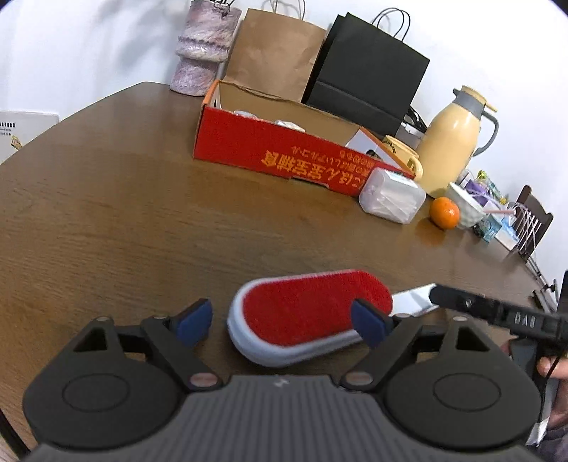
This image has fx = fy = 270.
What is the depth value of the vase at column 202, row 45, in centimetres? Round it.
45 centimetres.

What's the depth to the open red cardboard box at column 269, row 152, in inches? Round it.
12 inches.

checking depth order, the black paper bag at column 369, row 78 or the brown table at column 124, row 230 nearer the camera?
The brown table.

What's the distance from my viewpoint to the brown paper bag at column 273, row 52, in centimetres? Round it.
52 centimetres.

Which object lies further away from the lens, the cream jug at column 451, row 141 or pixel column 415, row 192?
The cream jug at column 451, row 141.

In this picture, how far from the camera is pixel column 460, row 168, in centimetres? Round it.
55 centimetres.

